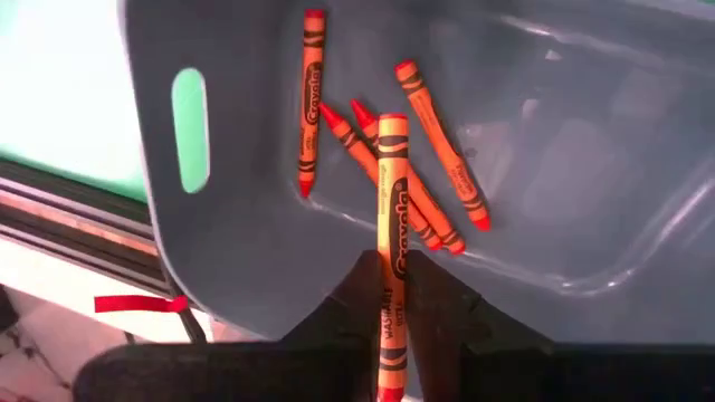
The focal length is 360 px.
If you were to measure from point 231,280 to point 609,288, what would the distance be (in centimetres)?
17.5

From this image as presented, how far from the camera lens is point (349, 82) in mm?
161

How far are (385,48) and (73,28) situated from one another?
171 mm

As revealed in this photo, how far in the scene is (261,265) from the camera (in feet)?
0.562

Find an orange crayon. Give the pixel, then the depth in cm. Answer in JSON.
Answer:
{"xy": [391, 223], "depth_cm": 9.6}

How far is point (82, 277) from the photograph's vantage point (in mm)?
332

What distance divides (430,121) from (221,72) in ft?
0.280

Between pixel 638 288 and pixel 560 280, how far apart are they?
3.2 centimetres

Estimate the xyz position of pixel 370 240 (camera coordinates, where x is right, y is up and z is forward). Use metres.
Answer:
(0.005, -0.020, 0.196)

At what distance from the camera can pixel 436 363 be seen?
0.070m

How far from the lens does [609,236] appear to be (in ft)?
0.537

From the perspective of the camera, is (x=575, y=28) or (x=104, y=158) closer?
(x=575, y=28)

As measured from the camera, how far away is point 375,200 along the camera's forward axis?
0.189 metres

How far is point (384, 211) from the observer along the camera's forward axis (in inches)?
3.82

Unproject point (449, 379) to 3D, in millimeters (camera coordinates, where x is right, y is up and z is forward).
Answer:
(16, -31, 63)

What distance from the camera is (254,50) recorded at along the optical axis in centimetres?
14.0

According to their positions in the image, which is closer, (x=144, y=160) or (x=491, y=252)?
(x=144, y=160)

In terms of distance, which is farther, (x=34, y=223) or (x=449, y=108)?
(x=34, y=223)
